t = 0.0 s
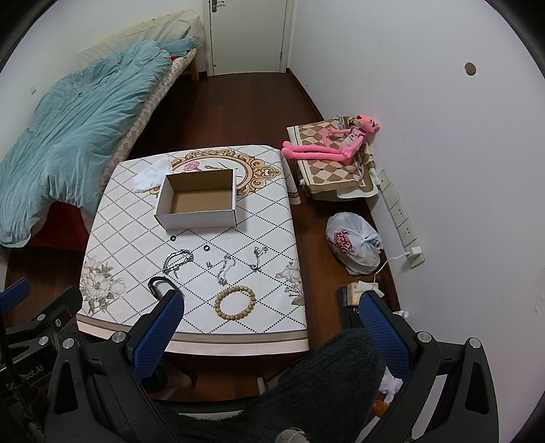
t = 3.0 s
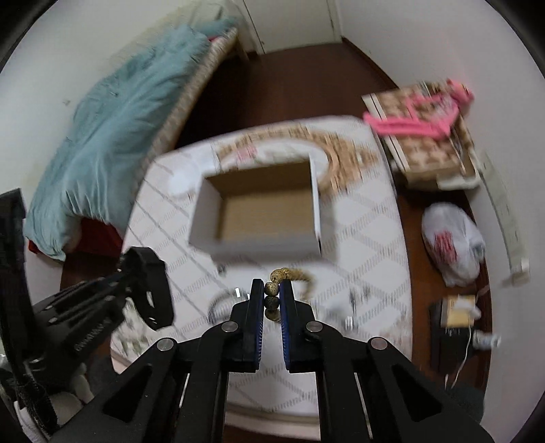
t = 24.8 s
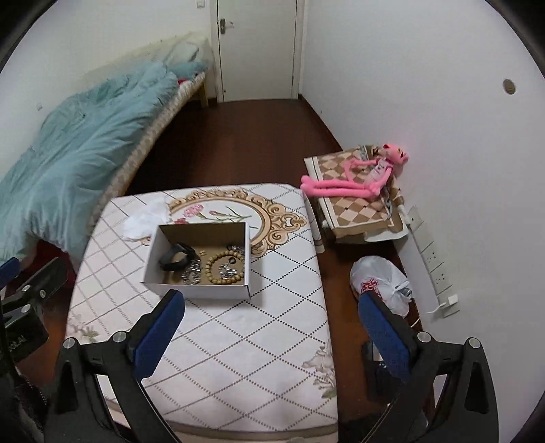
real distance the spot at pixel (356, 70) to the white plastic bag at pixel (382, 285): 110 cm
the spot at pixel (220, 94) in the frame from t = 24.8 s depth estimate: 194 cm
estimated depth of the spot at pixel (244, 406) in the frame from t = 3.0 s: 23 cm
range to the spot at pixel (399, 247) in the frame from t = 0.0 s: 75 cm
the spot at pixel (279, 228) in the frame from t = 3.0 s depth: 32 cm
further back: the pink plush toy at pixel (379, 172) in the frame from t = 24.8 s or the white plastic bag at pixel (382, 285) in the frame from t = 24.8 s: the pink plush toy
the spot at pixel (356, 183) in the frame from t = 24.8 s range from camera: 87 cm
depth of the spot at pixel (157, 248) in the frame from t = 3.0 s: 38 cm
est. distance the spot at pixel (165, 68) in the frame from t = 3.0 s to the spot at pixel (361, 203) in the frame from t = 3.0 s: 94 cm
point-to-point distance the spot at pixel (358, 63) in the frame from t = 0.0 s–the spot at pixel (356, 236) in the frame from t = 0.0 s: 89 cm
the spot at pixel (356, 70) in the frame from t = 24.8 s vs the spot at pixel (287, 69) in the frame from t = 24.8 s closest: the spot at pixel (356, 70) in the frame from t = 24.8 s
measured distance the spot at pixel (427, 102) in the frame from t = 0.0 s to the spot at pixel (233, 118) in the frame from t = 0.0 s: 132 cm
